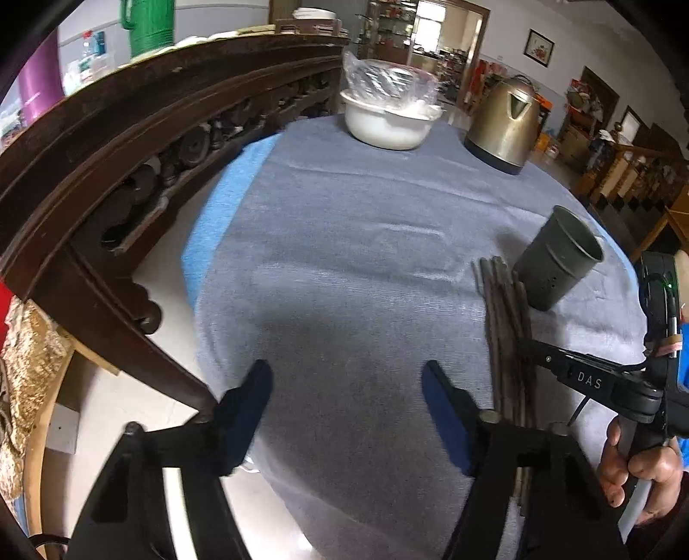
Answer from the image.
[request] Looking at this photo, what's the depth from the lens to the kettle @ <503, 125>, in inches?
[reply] 14.9 inches
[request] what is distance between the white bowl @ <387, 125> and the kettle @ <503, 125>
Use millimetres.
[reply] 261 millimetres
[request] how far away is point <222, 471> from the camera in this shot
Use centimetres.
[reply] 5.9 centimetres
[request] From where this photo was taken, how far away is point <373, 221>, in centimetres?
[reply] 29.3 centimetres
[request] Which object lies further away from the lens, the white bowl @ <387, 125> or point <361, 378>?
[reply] the white bowl @ <387, 125>
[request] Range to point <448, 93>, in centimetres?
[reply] 323.4 centimetres
